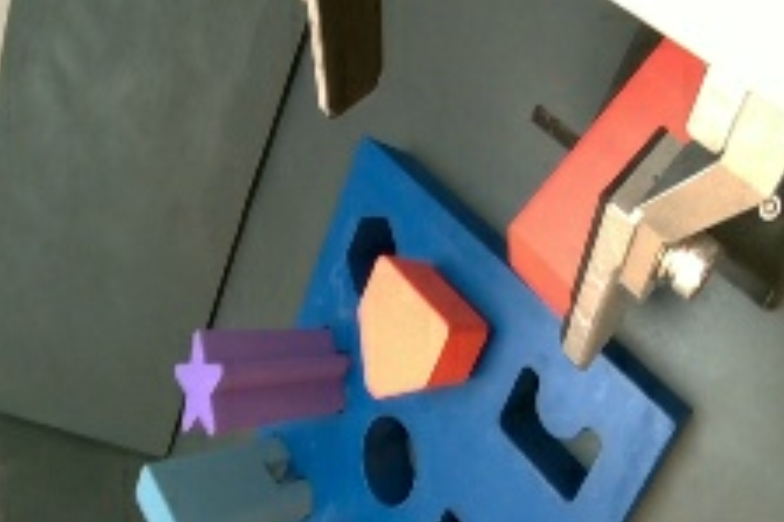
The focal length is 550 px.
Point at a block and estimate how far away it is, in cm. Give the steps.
Location: (418, 334)
Edges: (362, 329), (477, 315)
Size in the image = sqrt((477 - 362)**2 + (329 - 315)**2) = 116 px
Real size ~ 6.1 cm
Distance = focal length * real size / size in the image = 550 * 6.1 / 116 = 28.9 cm
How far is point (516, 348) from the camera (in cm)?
29.8
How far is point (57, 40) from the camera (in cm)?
43.2
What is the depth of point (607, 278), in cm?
11.2
